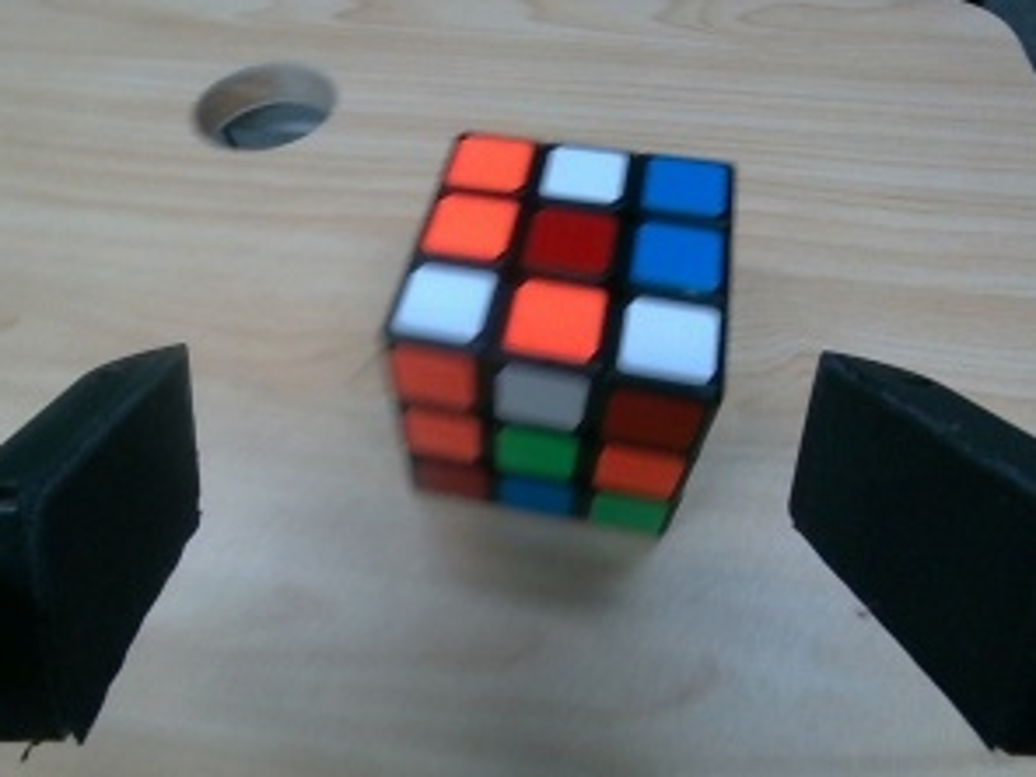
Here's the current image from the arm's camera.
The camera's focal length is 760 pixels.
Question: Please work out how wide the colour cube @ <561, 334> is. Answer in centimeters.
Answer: To fit around the colour cube @ <561, 334>, the fingers should spread 5.4cm.

